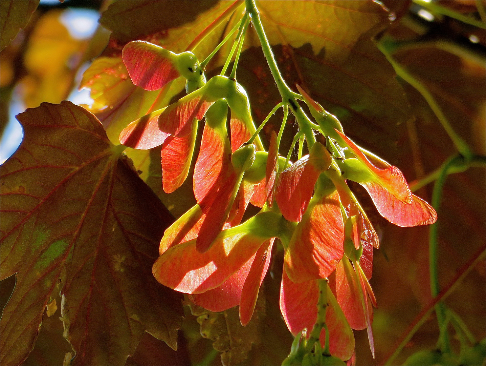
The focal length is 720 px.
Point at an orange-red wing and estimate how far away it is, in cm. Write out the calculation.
Position in the image: (210, 261)
Edges: (158, 281), (271, 233)
Apparent size = sqrt((271 - 158)**2 + (281 - 233)**2) = 123 px
Actual size ~ 3.4 cm
Depth = focal length * actual size / apparent size = 720 * 3.4 / 123 = 19.9 cm
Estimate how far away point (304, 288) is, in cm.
19.8
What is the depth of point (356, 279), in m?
0.201
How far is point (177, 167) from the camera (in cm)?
21.1
